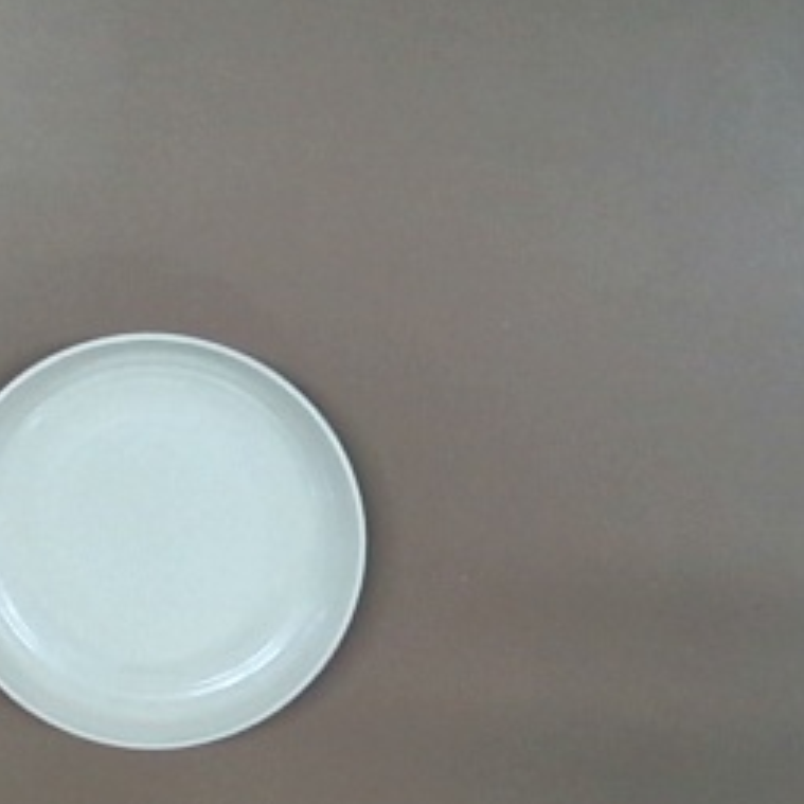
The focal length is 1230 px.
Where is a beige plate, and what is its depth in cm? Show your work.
Location: (150, 538)
Endpoints: (152, 335), (152, 748)
Size in the image = 748 - 335 = 413 px
Actual size ≈ 19.9 cm
Depth = focal length * actual size / size in the image = 1230 * 19.9 / 413 = 59.3 cm
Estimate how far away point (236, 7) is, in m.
0.548
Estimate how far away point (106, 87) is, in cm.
55.4
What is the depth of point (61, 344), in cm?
57.7
